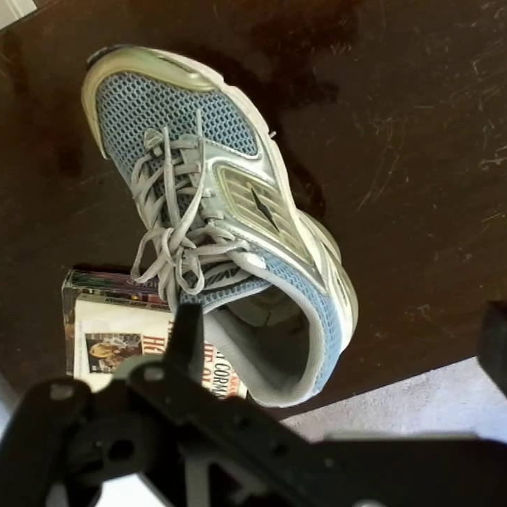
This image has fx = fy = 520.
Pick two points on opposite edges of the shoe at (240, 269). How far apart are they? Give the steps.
Physical size: about 24.7 cm
Edges: (112, 48), (313, 395)
Size in pixels = sqrt((313 - 112)^2 + (395 - 48)^2) = 401 px
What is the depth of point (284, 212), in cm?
32.7
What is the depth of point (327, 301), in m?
0.326
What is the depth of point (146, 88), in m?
0.310
